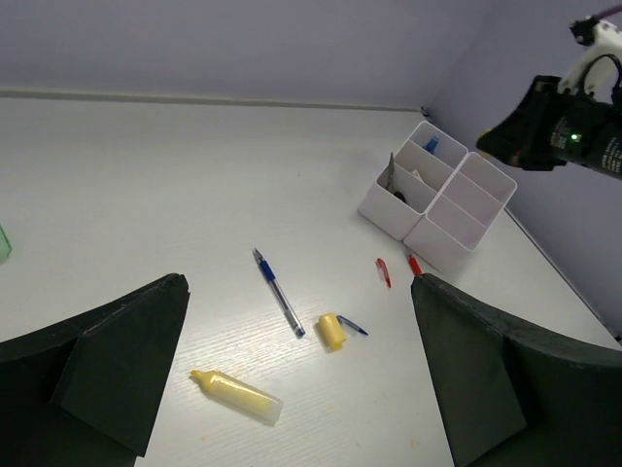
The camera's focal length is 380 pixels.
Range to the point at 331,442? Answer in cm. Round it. 41 centimeters.
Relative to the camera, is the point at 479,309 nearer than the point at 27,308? Yes.
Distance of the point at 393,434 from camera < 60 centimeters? Yes.
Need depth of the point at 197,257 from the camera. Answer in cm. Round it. 49 centimeters.
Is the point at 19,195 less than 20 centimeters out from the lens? No.
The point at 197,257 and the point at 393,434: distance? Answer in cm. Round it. 32 centimeters.
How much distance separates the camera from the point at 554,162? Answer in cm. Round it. 43 centimeters.
